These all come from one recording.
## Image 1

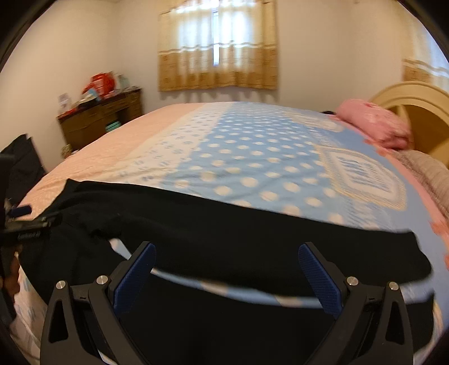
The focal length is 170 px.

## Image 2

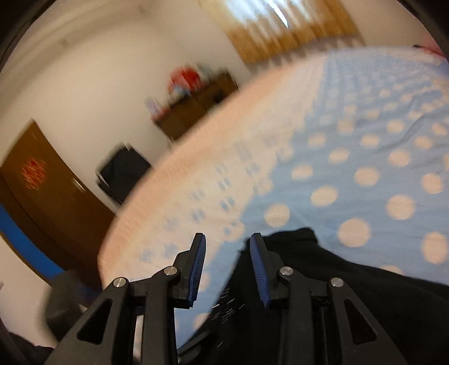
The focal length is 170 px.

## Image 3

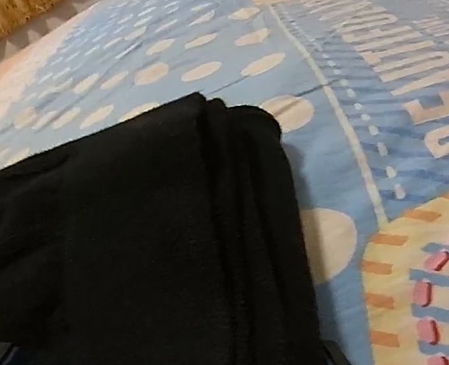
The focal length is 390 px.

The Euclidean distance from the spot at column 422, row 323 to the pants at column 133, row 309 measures 86 millimetres.
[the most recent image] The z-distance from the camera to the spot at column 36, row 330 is 109 millimetres.
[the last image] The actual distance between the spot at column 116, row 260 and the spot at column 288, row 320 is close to 52 millimetres.
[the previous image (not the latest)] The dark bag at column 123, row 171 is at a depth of 1705 millimetres.
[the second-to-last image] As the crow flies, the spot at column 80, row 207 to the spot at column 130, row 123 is 1185 millimetres.
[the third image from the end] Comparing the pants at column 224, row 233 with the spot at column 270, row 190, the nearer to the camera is the pants at column 224, row 233.
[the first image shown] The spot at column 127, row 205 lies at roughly 299 millimetres from the camera.
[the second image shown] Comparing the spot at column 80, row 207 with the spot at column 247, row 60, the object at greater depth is the spot at column 247, row 60.
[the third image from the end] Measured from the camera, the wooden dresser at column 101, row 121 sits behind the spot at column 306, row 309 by 1292 millimetres.
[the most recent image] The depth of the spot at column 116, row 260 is 110 millimetres.
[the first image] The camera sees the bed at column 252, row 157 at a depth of 456 millimetres.
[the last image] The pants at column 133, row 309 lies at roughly 100 millimetres from the camera.
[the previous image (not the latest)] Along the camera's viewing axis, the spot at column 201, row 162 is 429 millimetres out.
